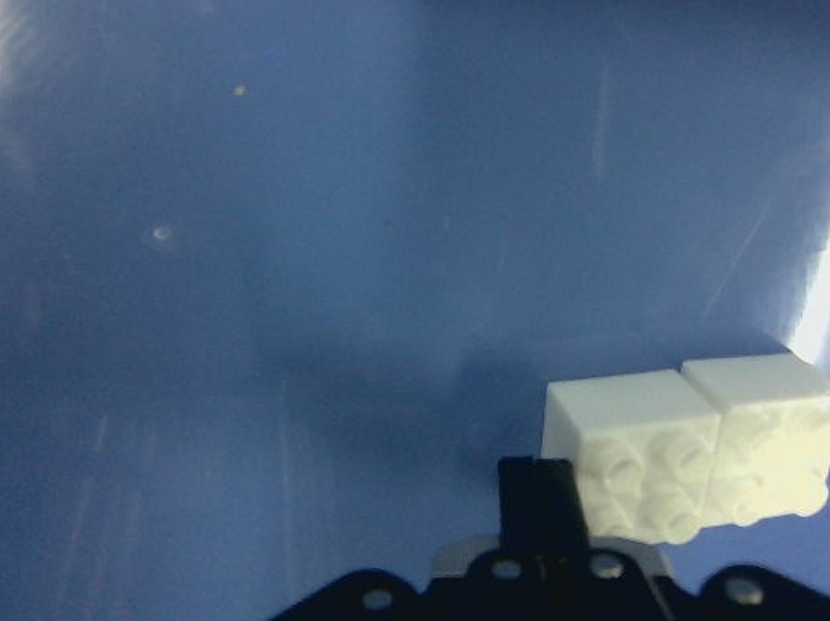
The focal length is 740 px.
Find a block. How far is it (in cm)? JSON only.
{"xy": [638, 435], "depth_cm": 15.3}
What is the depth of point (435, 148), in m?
0.140
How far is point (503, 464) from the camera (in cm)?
15.4
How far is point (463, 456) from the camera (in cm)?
16.8
